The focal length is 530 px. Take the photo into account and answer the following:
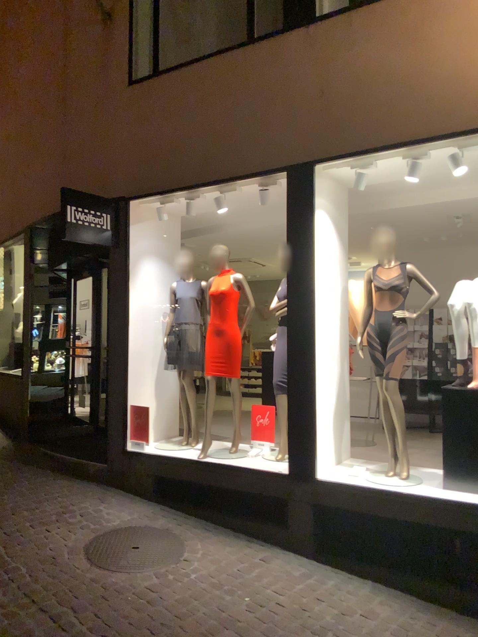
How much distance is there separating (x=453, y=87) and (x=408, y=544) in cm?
305

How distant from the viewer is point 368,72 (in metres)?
3.80

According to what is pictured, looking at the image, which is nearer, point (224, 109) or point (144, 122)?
point (224, 109)

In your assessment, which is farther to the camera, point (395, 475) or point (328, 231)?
point (328, 231)

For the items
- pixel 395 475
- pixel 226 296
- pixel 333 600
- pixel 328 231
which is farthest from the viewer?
pixel 226 296

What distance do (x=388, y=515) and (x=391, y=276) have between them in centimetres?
171

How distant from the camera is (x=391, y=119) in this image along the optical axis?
370 centimetres

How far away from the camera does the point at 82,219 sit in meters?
4.89

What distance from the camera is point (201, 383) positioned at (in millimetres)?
4734

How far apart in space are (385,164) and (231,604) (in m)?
3.16

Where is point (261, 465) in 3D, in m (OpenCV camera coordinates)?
(0.19, 1.22, 4.20)

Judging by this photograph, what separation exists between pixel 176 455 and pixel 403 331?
2.18m

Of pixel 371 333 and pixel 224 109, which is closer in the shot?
pixel 371 333

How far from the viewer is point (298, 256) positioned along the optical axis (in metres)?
4.26

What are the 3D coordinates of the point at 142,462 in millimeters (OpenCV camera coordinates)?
(-869, 1370, 4785)

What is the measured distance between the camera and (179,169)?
4723mm

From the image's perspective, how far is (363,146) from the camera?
3.80 meters

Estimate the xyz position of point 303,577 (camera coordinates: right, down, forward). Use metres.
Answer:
(0.44, 1.77, 3.51)

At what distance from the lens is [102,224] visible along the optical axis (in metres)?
4.91

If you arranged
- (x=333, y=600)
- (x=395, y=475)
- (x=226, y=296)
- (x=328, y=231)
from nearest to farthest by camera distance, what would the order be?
(x=333, y=600) → (x=395, y=475) → (x=328, y=231) → (x=226, y=296)

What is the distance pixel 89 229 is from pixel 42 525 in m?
2.57

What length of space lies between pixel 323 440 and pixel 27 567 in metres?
2.22

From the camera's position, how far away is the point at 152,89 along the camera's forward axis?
487 centimetres
